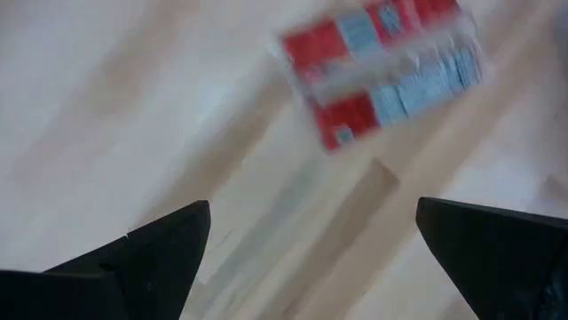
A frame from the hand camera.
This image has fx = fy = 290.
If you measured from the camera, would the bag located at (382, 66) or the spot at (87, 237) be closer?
the spot at (87, 237)
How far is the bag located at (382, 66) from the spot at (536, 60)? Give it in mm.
176 millimetres
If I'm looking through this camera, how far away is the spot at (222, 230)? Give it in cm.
23.8 centimetres
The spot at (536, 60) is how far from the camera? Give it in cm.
29.8 centimetres
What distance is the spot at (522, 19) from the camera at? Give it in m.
0.300 metres
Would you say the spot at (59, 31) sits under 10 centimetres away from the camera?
no
